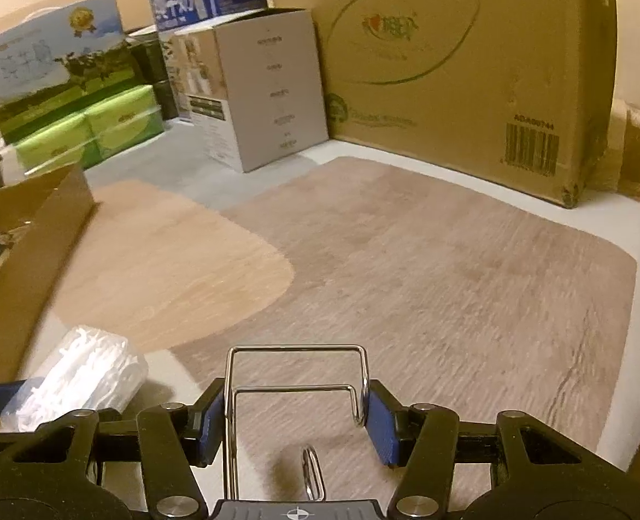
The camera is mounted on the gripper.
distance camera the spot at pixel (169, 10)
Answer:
about 0.554m
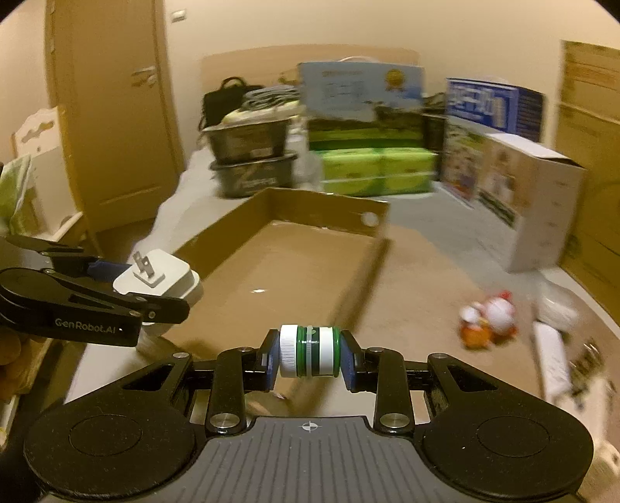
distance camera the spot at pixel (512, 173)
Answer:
about 0.316m
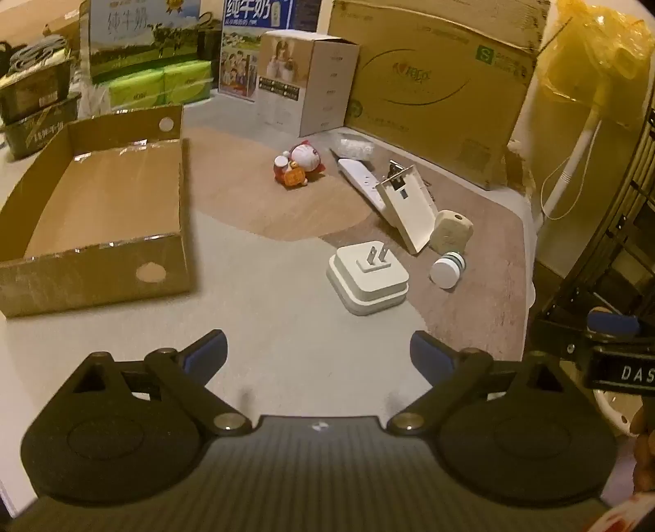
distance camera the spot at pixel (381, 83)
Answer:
about 0.500m
